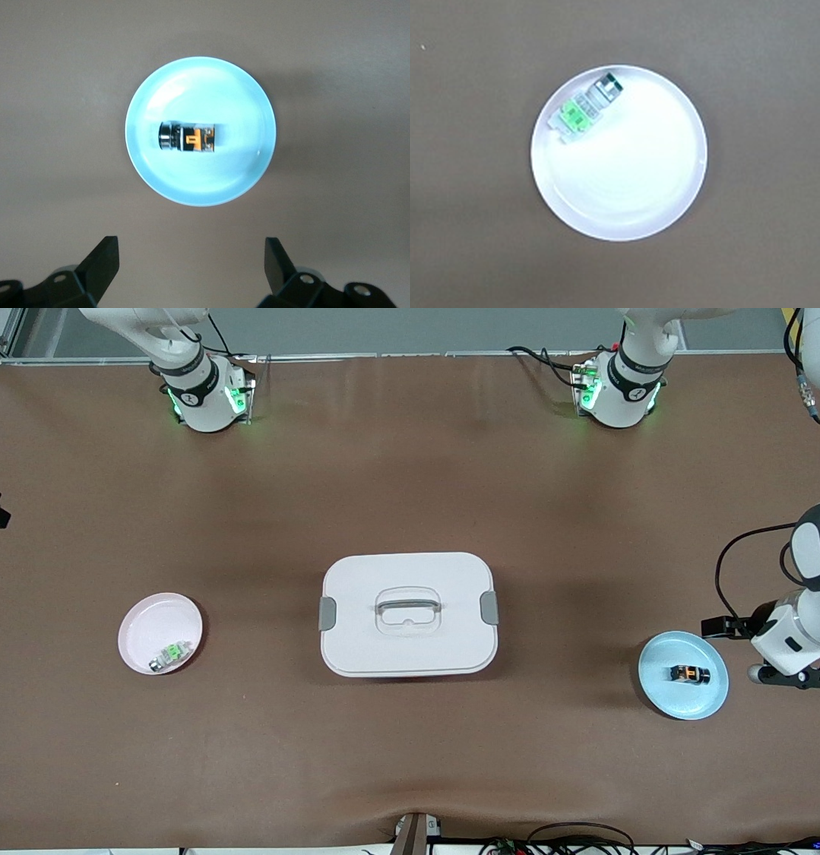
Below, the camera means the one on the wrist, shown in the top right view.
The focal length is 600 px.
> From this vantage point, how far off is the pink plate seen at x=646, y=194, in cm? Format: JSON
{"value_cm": 64.2}
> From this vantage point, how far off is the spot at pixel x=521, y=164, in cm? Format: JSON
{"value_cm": 64.9}
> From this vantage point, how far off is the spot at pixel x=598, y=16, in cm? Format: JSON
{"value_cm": 63.5}
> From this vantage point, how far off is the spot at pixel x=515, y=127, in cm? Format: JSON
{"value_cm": 64.6}
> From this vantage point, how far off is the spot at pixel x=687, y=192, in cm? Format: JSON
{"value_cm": 63.4}
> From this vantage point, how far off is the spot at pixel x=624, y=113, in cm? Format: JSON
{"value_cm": 63.7}
